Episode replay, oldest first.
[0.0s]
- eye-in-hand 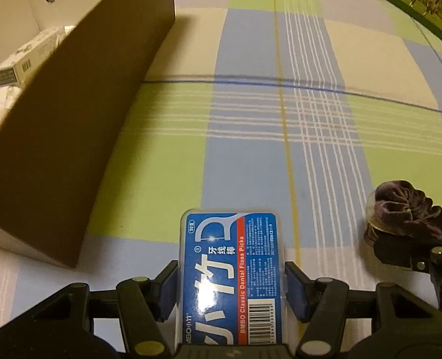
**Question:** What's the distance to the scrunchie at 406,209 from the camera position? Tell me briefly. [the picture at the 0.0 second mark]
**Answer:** 13.4 cm.

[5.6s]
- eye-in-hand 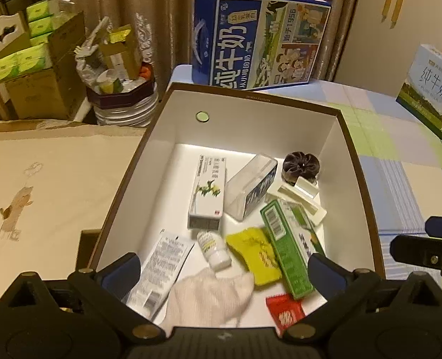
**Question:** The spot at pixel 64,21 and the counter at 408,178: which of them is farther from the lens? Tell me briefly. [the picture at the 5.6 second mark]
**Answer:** My answer is the spot at pixel 64,21.

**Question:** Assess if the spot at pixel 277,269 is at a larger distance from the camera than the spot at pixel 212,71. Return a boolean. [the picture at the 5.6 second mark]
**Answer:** False

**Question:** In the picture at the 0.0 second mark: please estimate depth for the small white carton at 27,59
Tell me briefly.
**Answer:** It's 24.6 cm away.

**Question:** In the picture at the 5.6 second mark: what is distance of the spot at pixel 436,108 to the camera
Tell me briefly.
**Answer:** The camera is 51.5 cm from the spot at pixel 436,108.

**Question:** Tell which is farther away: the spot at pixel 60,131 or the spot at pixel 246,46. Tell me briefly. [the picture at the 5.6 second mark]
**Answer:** The spot at pixel 60,131 is the farther one.

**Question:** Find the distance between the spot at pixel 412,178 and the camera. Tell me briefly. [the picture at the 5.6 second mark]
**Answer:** 42.8 cm, roughly.

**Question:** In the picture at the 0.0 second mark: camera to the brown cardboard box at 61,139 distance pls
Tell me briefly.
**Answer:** Looks like 15.1 cm.

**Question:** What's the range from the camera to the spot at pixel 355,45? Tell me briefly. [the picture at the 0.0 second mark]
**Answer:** Approximately 32.9 cm.

